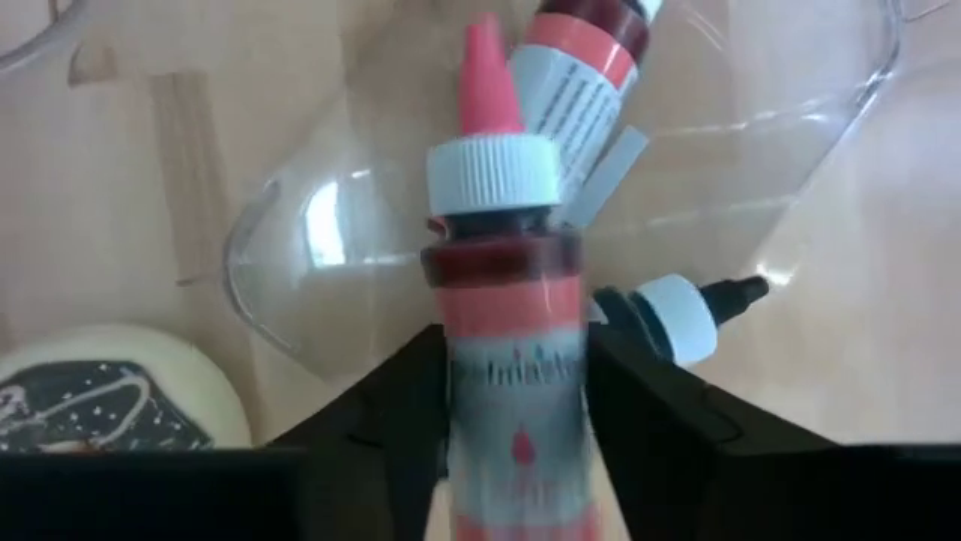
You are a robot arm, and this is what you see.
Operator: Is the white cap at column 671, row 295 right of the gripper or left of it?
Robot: Right.
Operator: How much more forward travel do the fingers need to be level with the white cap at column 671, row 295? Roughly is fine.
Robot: Approx. 3 centimeters.
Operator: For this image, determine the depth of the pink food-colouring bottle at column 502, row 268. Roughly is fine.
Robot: Approx. 9 centimeters.
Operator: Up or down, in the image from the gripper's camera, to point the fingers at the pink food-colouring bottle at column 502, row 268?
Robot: Up.
